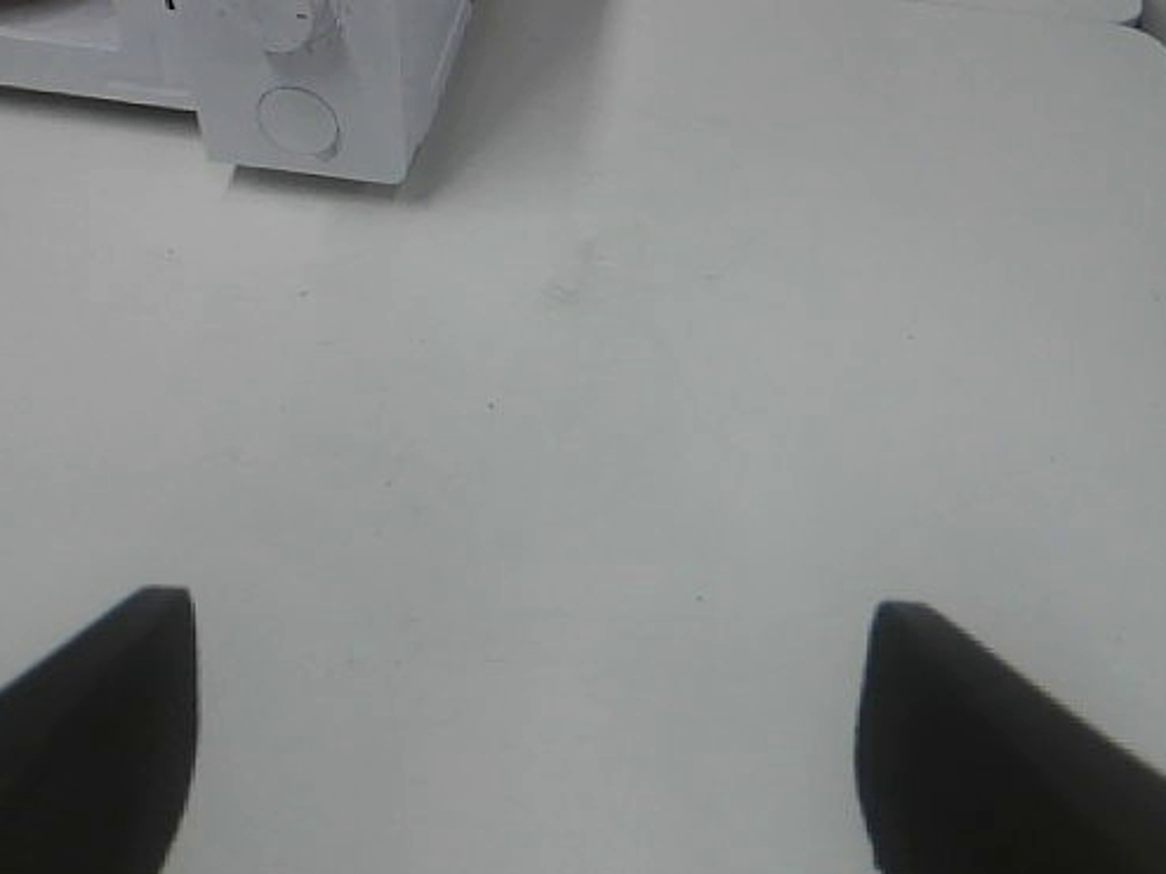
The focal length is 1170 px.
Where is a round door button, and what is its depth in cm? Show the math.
Location: (297, 121)
Endpoints: (259, 115), (338, 128)
Apparent span = √((338 − 259)² + (128 − 115)²) = 80 px
Actual span ≈ 3.5 cm
Distance = focal length × actual span / apparent span = 1170 × 3.5 / 80 = 51.2 cm
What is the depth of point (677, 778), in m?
0.358
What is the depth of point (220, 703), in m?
0.370
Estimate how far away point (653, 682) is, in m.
0.380
